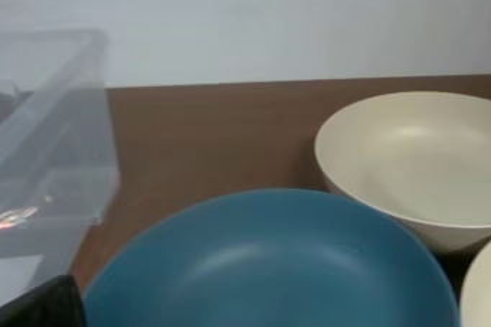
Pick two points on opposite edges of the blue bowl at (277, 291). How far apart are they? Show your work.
Actual size ≈ 19.9 cm
Edges: (88, 290), (449, 290)
Apparent size = 449 − 88 = 361 px
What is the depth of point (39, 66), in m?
0.39
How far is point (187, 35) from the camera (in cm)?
59.7
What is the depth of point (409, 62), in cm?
61.6
